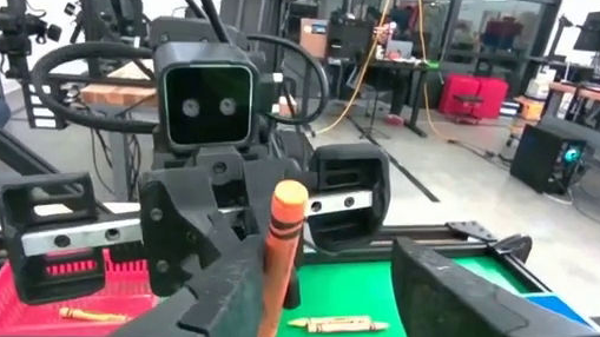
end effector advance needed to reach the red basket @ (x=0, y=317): 19.2 centimetres
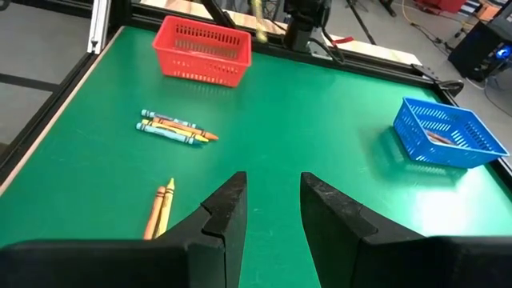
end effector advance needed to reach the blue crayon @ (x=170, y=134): 23.3 centimetres
